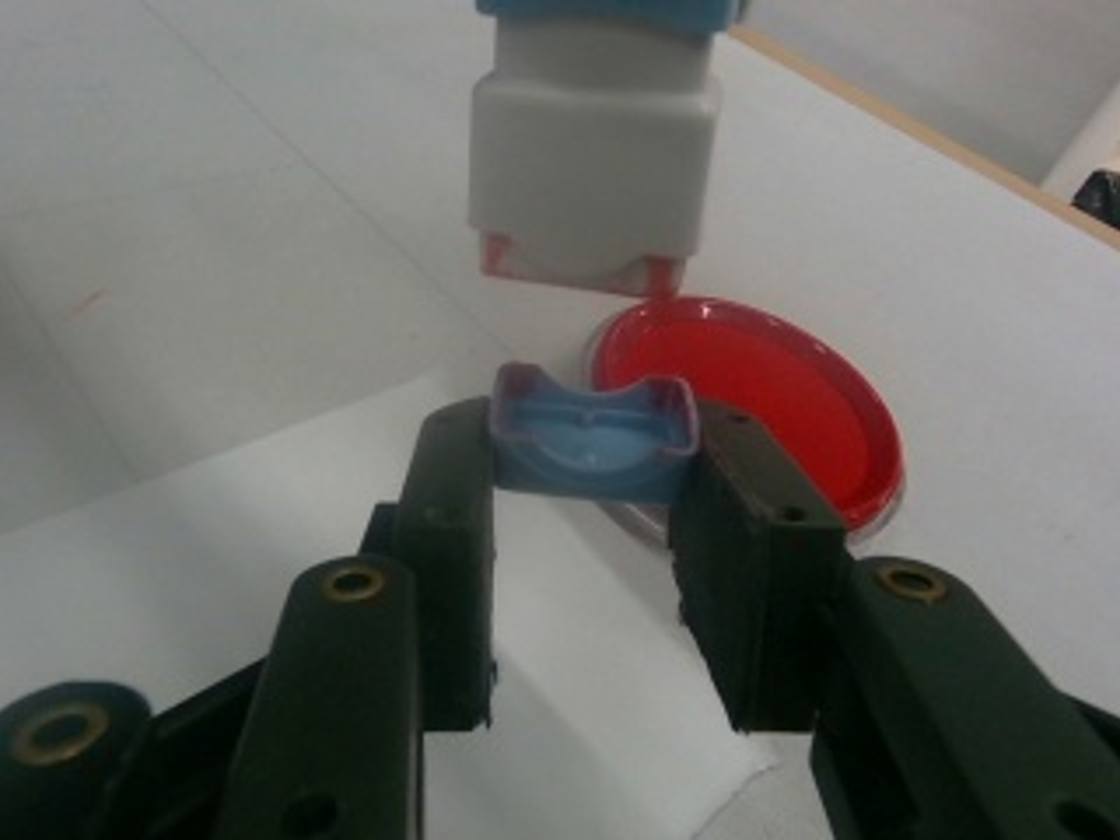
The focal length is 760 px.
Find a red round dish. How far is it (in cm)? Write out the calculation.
Position in the image: (747, 358)
Edge pixels: (624, 316), (901, 472)
Span in pixels = √((901 - 624)² + (472 - 316)²) = 318 px
Physical span ≈ 7.3 cm
Distance = focal length · physical span / span in pixels = 760 · 7.3 / 318 = 17.4 cm
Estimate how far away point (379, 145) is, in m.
0.252
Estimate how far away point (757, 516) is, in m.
0.073
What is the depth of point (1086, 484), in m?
0.208
